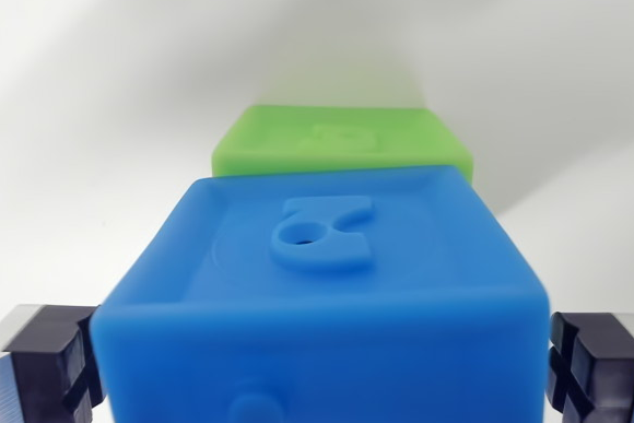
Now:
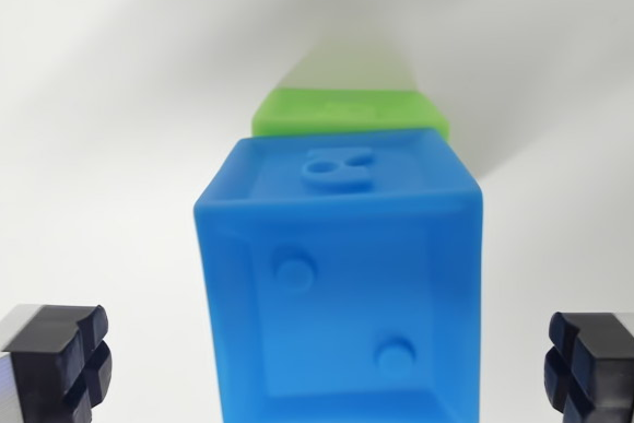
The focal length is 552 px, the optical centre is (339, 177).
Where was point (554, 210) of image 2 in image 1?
[590, 251]
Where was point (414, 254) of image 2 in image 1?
[440, 383]
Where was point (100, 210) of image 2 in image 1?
[41, 252]
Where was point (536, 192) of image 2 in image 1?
[568, 230]
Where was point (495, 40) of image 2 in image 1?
[522, 48]
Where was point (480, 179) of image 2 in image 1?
[501, 215]
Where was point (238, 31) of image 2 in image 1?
[206, 35]
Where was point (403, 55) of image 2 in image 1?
[409, 65]
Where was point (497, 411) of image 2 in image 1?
out of view
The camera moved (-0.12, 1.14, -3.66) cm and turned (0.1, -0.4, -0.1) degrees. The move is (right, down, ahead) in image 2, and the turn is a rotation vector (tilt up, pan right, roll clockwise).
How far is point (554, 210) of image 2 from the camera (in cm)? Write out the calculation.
Match in image 1: (590, 251)
Lens distortion: small
Corrected for the turn = (590, 251) rotated by (-0.1, 0.4, 0.1) degrees = (595, 253)
Disparity in y = 253 − 210 = 43 px
Pixels from centre = 253 − 177 = 76 px
Depth = (focal length × move down − pixels from centre × move ahead) / disparity = (552 × 1.14 − 76 × (-3.66)) / 43 = (629.28 − (-278.16)) / 43 = 907.44 / 43 = 21.1 cm
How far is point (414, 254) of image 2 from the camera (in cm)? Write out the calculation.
Match in image 1: (440, 383)
Lens distortion: small
Corrected for the turn = (440, 383) rotated by (-0.1, 0.4, 0.1) degrees = (444, 385)
Disparity in y = 385 − 254 = 131 px
Pixels from centre = 385 − 177 = 208 px
Depth = (focal length × move down − pixels from centre × move ahead) / disparity = (552 × 1.14 − 208 × (-3.66)) / 131 = (629.28 − (-761.28)) / 131 = 1390.56 / 131 = 10.6 cm
